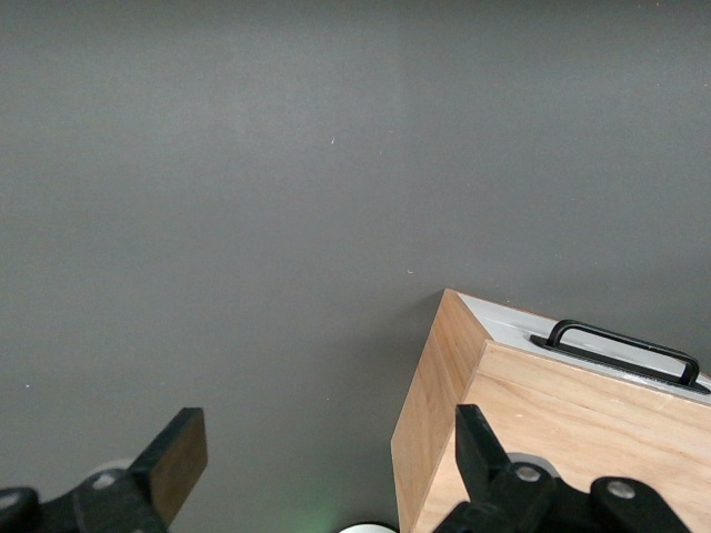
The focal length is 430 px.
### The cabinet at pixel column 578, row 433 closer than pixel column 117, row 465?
yes

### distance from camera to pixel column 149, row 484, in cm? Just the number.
11.4

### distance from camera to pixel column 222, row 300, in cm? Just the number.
61.7

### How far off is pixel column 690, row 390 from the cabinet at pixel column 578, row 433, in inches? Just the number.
5.5

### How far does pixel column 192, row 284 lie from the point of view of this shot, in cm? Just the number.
61.2

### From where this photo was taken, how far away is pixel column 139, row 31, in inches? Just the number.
21.3

